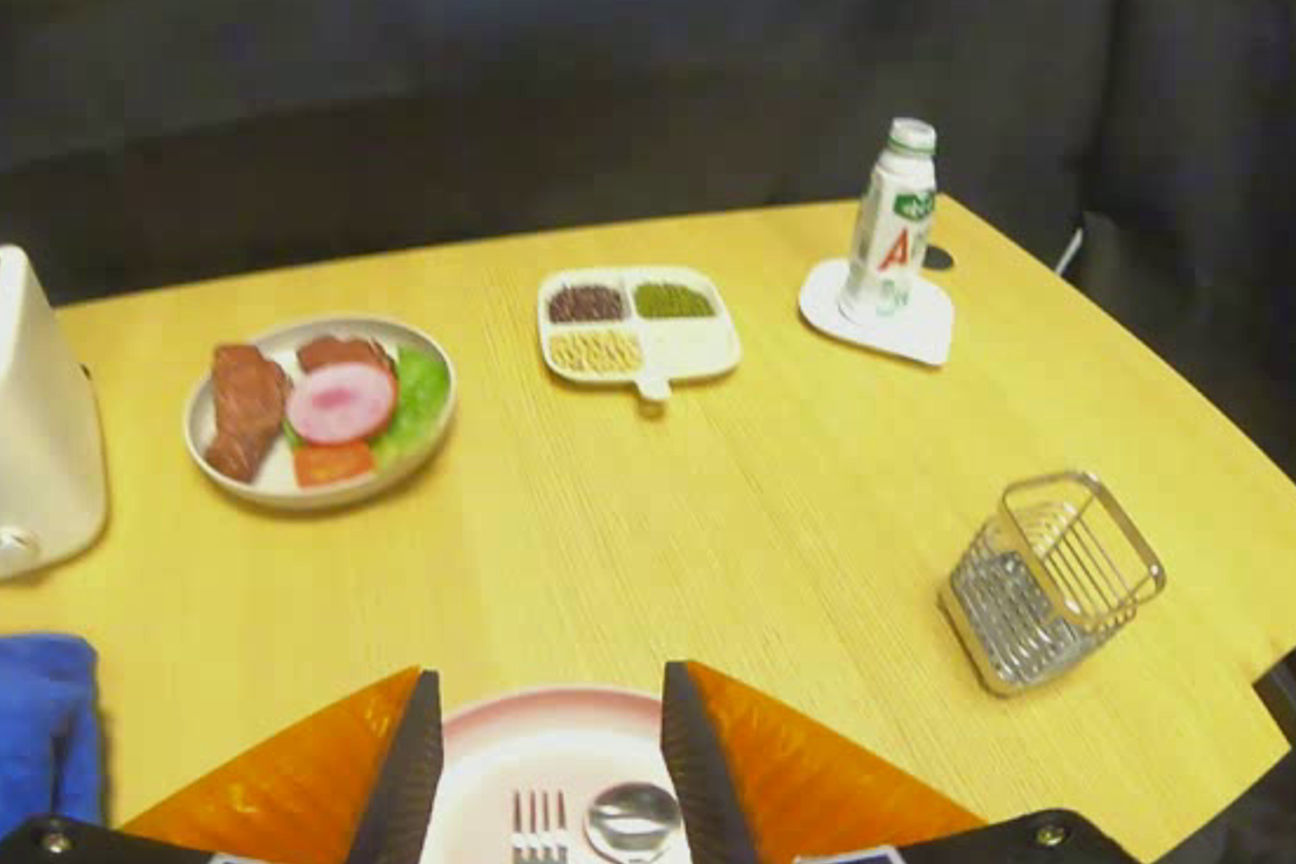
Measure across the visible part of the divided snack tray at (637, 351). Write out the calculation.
True size ≈ 15.8 cm
Edges: (539, 338), (734, 331)
Size in pixels = √((734 − 539)² + (338 − 331)²) = 195 px
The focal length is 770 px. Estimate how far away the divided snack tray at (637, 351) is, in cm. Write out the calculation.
Depth = focal length × true size / size in pixels = 770 × 15.8 / 195 = 62.4 cm
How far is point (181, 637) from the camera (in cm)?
36.5
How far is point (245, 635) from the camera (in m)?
0.370
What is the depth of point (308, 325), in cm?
56.3
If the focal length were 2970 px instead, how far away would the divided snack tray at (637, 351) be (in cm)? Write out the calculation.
Depth = focal length × true size / size in pixels = 2970 × 15.8 / 195 = 240.6 cm
